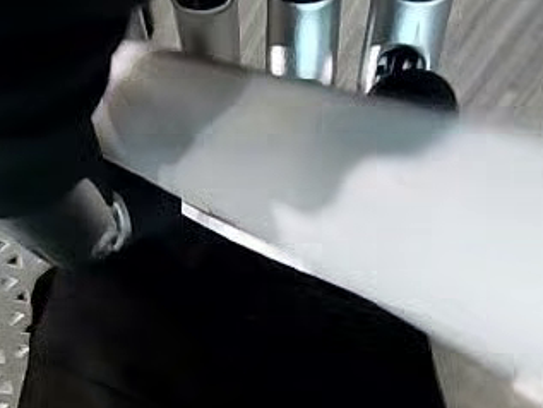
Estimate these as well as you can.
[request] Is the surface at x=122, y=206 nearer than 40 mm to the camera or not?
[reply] No
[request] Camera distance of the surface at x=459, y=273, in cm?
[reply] 6.9
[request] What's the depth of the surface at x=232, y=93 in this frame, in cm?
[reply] 9.1
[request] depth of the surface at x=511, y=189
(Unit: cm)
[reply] 6.7
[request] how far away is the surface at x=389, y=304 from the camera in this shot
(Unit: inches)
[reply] 3.1
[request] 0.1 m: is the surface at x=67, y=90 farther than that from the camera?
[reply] No
